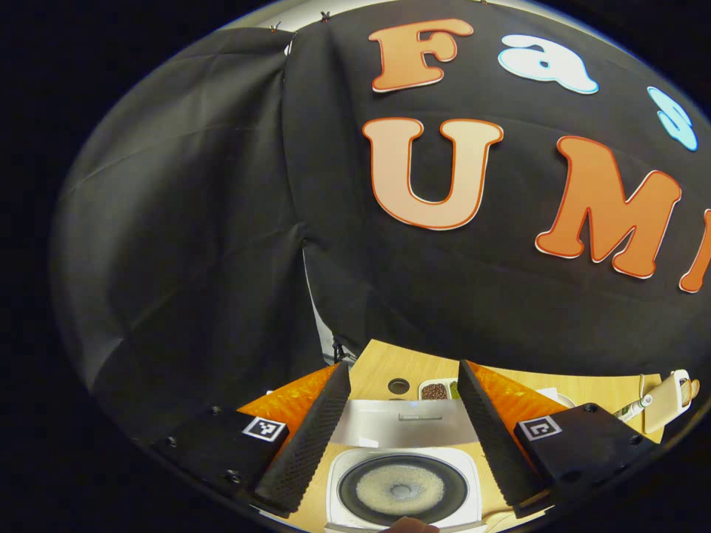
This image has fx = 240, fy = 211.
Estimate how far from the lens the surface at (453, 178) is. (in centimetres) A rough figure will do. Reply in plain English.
Looks like 44 cm.
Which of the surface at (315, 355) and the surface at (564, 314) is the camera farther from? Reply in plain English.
The surface at (315, 355) is further.
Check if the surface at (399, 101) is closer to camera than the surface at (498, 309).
yep
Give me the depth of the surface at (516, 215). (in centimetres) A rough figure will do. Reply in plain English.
39 cm, roughly.
